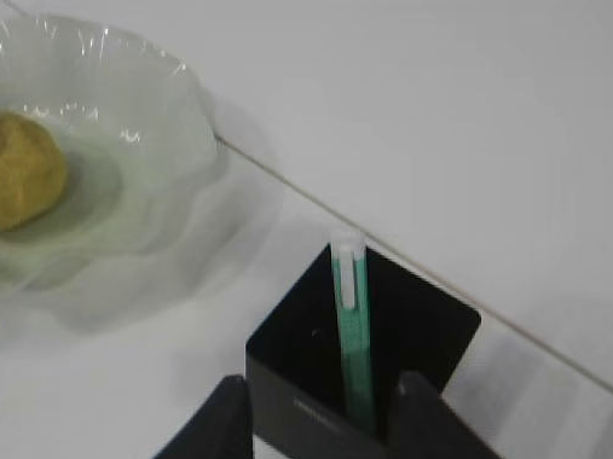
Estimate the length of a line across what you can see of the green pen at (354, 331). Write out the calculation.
Actual size ≈ 1.3 cm
Edge pixels: (339, 333), (369, 331)
Size in pixels = √((369 − 339)² + (333 − 331)²) = 30 px
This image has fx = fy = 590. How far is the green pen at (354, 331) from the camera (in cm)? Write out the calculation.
Distance from the camera = focal length × actual size / size in pixels = 590 × 1.3 / 30 = 25.6 cm
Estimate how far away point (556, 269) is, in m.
0.390
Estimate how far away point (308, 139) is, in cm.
43.7
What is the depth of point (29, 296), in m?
0.350
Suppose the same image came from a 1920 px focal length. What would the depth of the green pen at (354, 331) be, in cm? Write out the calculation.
Distance from the camera = focal length × actual size / size in pixels = 1920 × 1.3 / 30 = 83.2 cm
